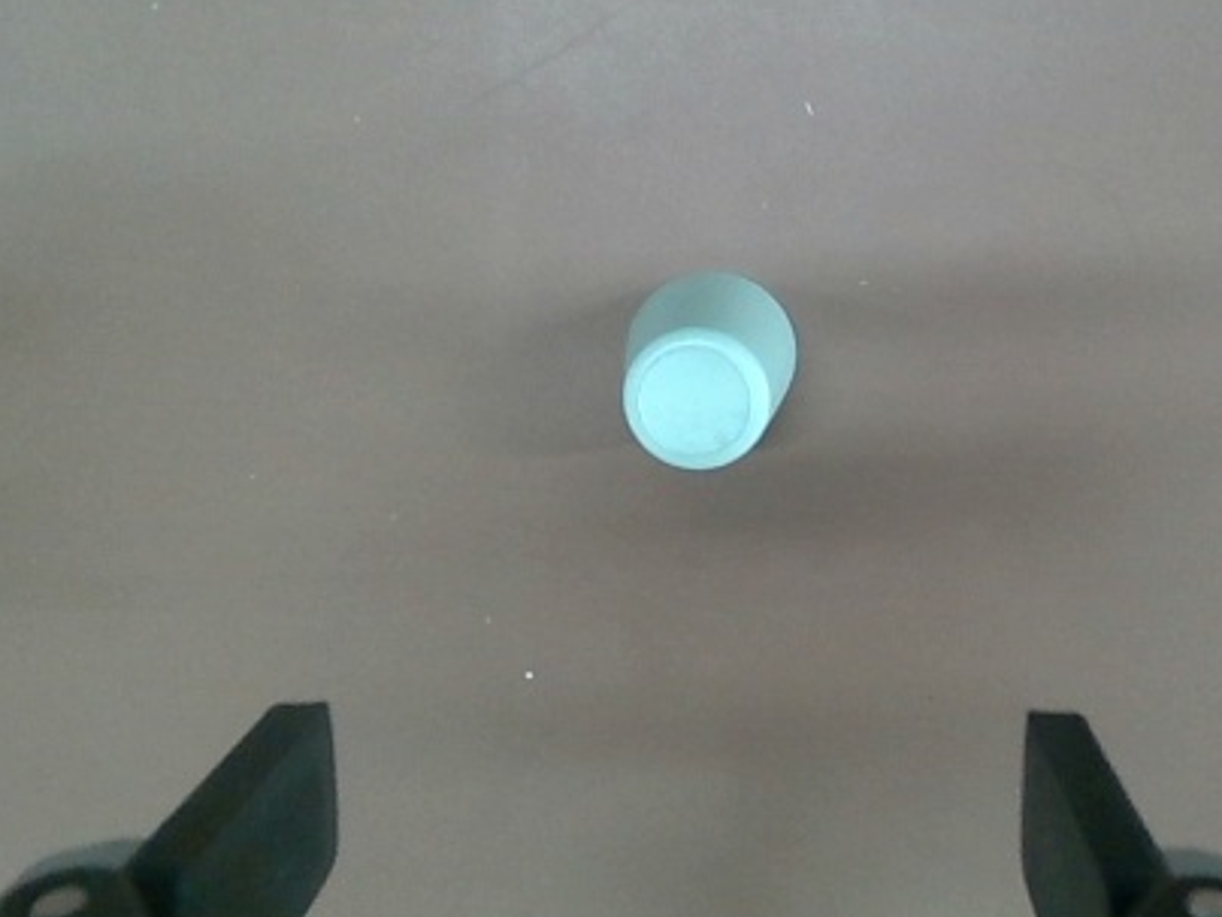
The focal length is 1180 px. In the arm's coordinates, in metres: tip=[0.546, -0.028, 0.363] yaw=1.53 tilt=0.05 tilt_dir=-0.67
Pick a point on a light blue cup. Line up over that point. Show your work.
Light blue cup: pixel (712, 340)
Spot straight below the gripper: (759, 344)
Offset right in the picture ~ -0.017 m
Offset up in the picture ~ 0.005 m
Picture right, in the arm's axes = (cos(yaw), sin(yaw)) = (cos(1.53), sin(1.53)) = (0.041, 0.999)
Picture up, in the arm's axes = (-sin(yaw), cos(yaw)) = (-0.999, 0.041)
Move = offset right * picture right + offset up * picture up = -0.017 * (0.041, 0.999) + 0.005 * (-0.999, 0.041) = (-0.006, -0.017) m
Target = tip + move = (0.546, -0.028) + (-0.006, -0.017) = (0.540, -0.045) m
Distance to move = sqrt((-0.006)**2 + (-0.017)**2) = 0.018 m
Lined up already (within 0.02 m)? 0.018 < 0.02, so yes
